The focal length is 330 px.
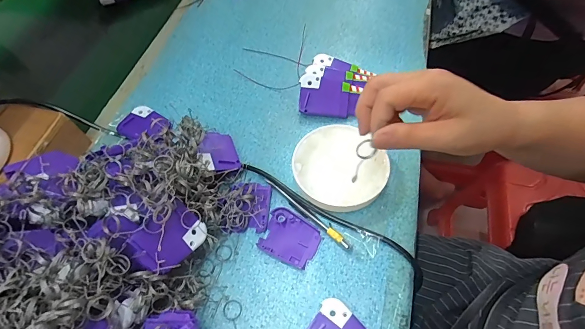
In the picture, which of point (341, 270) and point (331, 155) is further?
point (331, 155)

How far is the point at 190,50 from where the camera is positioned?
1.706 feet

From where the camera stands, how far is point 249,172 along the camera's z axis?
1.304 ft

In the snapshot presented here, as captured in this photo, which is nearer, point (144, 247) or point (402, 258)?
point (144, 247)

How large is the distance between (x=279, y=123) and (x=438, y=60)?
50.1 centimetres

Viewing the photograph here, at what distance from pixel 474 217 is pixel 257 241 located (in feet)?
3.238

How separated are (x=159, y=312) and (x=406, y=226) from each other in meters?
0.258

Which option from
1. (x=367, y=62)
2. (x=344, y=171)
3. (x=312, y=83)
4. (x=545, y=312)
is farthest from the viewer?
(x=367, y=62)

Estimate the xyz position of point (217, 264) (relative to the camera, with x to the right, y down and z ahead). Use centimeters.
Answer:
(-7.9, 10.5, 34.3)

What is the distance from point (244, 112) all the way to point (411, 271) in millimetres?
286

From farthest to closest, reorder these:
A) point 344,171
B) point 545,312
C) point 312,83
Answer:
point 312,83 → point 344,171 → point 545,312

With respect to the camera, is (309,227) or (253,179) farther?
(253,179)

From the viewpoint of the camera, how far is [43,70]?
0.906 metres

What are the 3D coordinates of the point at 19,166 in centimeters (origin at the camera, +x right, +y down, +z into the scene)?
(-28.9, 0.2, 34.5)

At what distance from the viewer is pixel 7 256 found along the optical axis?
0.813 feet

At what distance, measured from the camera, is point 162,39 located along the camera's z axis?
55.1 cm

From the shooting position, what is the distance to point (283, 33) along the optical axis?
531 mm

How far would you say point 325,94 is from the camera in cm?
42.6

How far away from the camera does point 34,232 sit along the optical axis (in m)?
0.274

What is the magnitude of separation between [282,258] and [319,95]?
0.212 metres

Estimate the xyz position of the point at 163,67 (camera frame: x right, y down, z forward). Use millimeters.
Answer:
(-202, -151, 508)

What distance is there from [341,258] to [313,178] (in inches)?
3.67

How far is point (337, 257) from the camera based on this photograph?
338 millimetres
